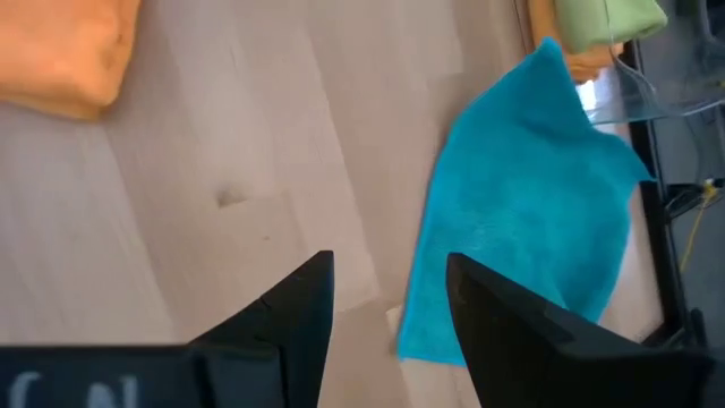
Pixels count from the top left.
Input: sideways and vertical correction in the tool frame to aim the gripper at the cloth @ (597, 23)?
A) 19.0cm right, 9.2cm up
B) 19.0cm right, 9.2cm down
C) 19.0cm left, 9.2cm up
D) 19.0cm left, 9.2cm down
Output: A
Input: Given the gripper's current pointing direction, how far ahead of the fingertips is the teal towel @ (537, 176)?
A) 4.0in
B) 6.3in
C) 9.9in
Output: C
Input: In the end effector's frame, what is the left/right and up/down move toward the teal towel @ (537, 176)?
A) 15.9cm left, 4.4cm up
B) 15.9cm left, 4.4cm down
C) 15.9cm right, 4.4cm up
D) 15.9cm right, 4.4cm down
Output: D
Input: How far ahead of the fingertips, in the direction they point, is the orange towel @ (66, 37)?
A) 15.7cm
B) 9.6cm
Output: B
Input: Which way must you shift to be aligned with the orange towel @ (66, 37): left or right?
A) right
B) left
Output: B
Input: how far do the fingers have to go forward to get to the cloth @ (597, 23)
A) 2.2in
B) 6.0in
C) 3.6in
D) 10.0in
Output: D
